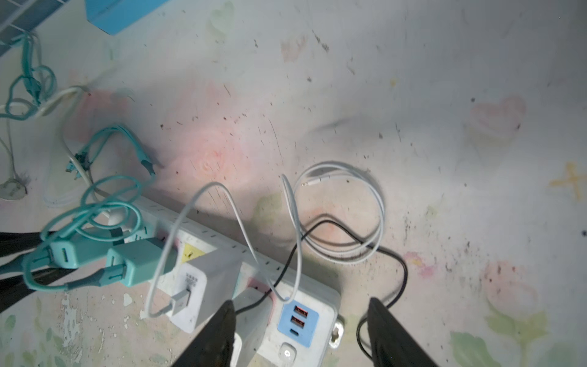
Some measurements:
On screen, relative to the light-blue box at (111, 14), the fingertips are lower.
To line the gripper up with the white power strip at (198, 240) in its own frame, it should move 4.2 inches left and 2.2 inches down.
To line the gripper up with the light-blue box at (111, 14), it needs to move 9.9 inches left.
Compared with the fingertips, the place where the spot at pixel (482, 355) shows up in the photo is lower.
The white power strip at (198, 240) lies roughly 6.5 inches from the fingertips.
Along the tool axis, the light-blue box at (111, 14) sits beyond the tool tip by 11.0 inches.
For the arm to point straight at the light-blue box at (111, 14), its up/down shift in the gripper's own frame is 6.3 inches up.
